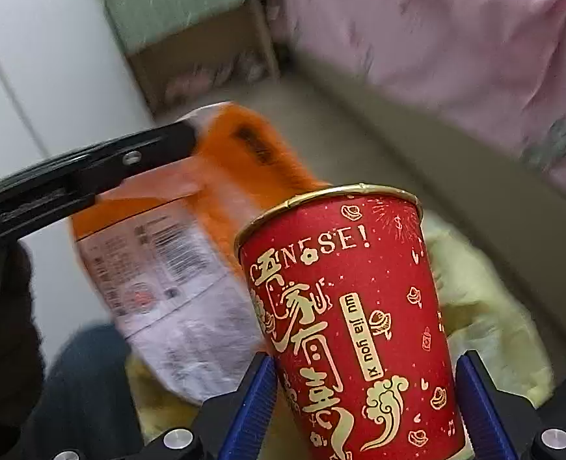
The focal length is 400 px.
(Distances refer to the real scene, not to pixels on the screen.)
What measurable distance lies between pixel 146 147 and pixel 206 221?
0.049 metres

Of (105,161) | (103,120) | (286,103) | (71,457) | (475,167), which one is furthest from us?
(286,103)

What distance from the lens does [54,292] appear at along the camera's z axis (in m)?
0.469

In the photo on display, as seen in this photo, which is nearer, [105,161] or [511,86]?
[105,161]

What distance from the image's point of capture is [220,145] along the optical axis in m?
0.204

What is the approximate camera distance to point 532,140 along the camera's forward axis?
481mm

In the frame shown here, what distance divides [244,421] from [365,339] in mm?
38

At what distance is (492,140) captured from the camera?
57.9 cm

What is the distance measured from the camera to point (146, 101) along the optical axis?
1712mm

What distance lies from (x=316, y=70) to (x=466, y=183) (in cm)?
87.3

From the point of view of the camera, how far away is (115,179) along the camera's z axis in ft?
0.506

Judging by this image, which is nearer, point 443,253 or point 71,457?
point 71,457

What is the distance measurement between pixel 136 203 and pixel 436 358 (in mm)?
149

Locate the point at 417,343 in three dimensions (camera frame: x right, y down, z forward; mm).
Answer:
(37, 31, 104)

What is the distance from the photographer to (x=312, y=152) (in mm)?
1200

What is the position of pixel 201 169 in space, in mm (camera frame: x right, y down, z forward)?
(-42, -31, 200)

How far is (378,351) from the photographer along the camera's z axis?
0.331ft
